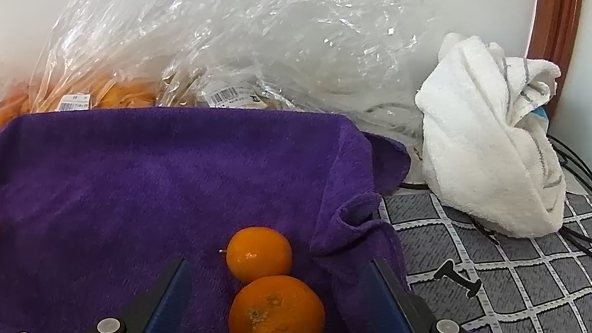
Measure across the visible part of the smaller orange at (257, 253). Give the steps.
Physical size ~ 3.3 cm
Edge pixels: (225, 260), (290, 246)
Size in pixels = sqrt((290 - 225)**2 + (260 - 246)**2) = 66 px
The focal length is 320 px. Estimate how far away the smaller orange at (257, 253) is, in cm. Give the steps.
Depth = focal length * physical size / size in pixels = 320 * 3.3 / 66 = 16.0 cm
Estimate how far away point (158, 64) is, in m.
0.316
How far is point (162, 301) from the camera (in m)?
0.084
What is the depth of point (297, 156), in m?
0.241
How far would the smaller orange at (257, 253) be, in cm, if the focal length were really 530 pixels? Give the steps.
Depth = focal length * physical size / size in pixels = 530 * 3.3 / 66 = 26.5 cm
